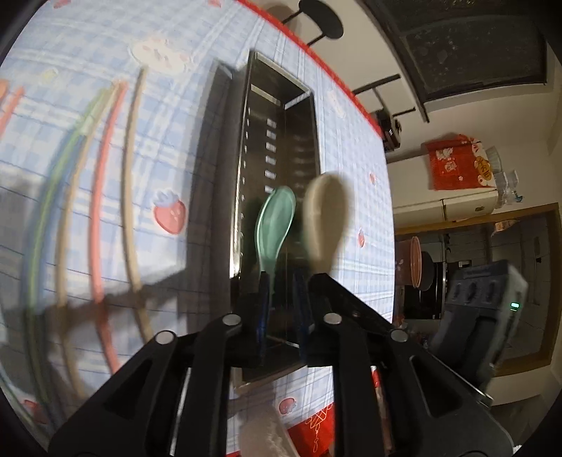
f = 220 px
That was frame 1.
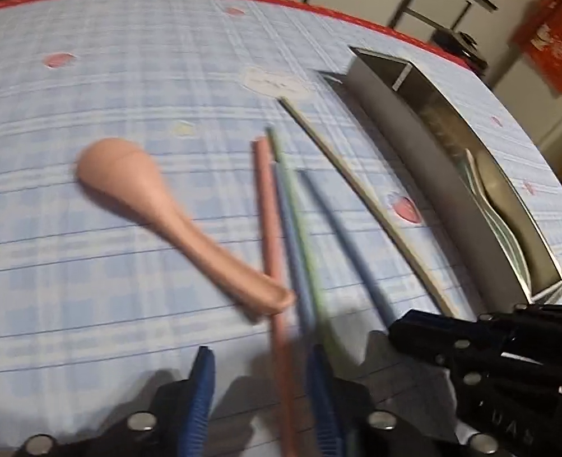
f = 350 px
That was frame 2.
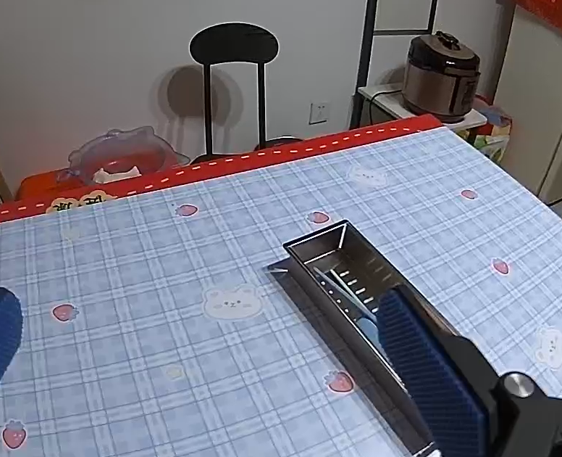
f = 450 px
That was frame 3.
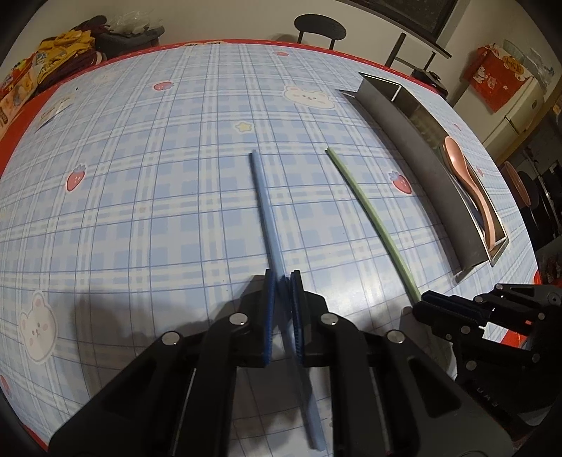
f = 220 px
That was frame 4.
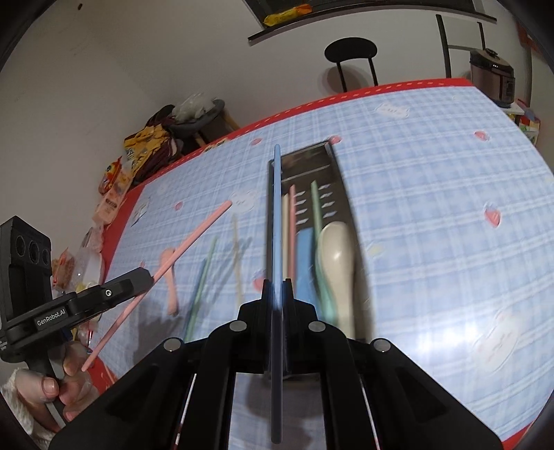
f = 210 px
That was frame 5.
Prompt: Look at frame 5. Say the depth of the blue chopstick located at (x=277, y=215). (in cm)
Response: 14.8 cm

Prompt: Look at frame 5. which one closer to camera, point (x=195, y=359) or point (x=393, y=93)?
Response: point (x=195, y=359)

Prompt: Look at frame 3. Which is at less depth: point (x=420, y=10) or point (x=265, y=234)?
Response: point (x=265, y=234)

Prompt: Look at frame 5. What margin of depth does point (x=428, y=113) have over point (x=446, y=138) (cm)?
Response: 3.9 cm

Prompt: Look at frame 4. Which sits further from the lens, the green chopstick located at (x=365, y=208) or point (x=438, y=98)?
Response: point (x=438, y=98)

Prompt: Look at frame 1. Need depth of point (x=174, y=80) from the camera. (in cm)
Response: 14.1 cm

